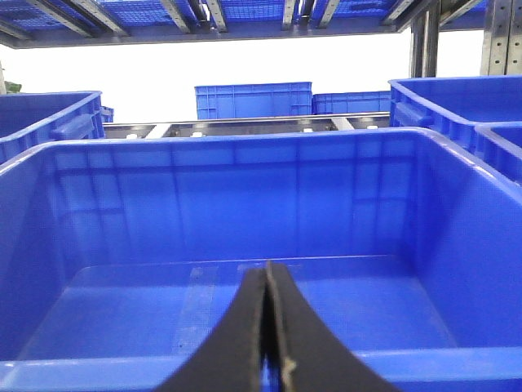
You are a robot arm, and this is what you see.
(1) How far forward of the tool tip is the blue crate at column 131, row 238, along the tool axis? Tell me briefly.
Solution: I'd say 33.5 cm.
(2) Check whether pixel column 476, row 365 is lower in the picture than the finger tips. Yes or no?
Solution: Yes.
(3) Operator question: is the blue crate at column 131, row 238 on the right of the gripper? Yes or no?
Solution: No
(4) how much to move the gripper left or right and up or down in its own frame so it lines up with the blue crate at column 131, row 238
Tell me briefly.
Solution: Move 15.8 cm left and 15.9 cm down.
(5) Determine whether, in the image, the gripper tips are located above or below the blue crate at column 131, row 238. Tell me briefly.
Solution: The gripper tips appear below the blue crate at column 131, row 238 in the image.
